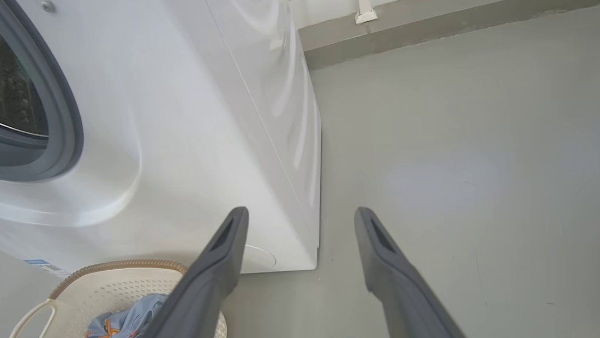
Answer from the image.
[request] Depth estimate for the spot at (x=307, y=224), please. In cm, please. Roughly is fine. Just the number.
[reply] 41
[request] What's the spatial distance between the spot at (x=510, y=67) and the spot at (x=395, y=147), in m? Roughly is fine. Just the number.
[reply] 0.35
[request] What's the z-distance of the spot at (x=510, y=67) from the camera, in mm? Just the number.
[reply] 629
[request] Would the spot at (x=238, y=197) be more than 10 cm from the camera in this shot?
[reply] yes
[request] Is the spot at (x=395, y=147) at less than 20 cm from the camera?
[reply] no
